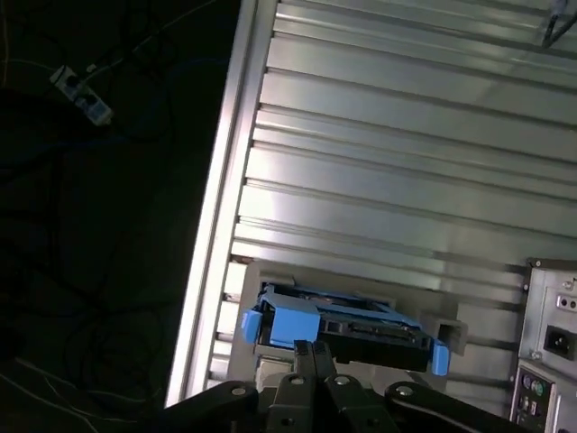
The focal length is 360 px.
Give the depth of pixel (61, 87) relative to the camera. Measure in inches. Number only.
45.9
What's the depth to the grey holder at (451, 333)? Measure in inches. Number only.
13.0
Determine whether pixel (556, 67) or the disk at (361, 336) is closer to the camera.
disk at (361, 336)
Say which is nearer to the lens: pixel (270, 201) or pixel (224, 59).
pixel (270, 201)
Between the grey holder at (451, 333) and the disk at (361, 336), how far is it? Measure in inches. Number only.
6.6
